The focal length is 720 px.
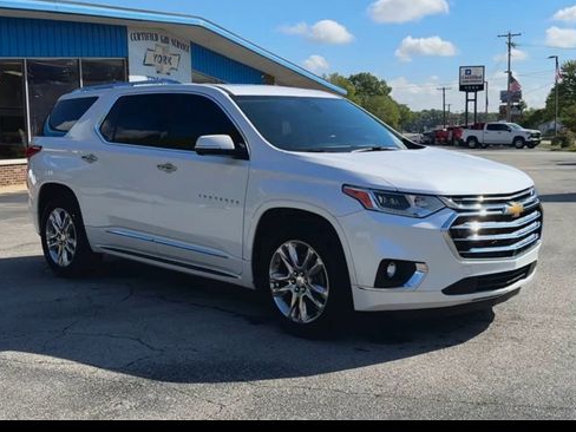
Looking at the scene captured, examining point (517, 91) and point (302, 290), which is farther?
point (517, 91)

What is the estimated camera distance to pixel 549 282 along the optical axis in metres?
7.23

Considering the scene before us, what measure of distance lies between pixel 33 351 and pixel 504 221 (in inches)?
136

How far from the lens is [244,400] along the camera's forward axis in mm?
4158

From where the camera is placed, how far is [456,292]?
16.0 ft

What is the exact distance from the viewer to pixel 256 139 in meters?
5.68

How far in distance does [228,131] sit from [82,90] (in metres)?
2.54

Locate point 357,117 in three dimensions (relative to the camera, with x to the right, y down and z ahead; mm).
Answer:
(632, -903, 6564)

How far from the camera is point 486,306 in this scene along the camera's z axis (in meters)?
5.18

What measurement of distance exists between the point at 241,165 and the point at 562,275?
392 cm

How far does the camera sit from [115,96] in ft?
23.6

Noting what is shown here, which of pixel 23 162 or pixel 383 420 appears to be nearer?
pixel 383 420

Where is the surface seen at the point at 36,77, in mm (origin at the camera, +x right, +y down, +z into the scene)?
(-6704, -3689, 18961)

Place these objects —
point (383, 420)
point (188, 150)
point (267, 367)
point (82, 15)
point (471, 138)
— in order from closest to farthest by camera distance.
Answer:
point (383, 420), point (267, 367), point (188, 150), point (82, 15), point (471, 138)

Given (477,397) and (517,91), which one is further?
(517,91)

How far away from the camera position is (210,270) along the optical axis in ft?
19.5

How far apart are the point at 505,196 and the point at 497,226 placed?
0.25 m

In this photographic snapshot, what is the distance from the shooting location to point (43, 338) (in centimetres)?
538

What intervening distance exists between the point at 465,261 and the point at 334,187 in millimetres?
1021

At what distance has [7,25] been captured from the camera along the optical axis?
18067mm

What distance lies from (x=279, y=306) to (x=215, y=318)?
2.36ft

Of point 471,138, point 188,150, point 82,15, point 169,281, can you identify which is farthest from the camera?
point 471,138

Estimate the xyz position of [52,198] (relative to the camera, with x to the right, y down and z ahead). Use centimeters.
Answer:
(-250, -18, 759)
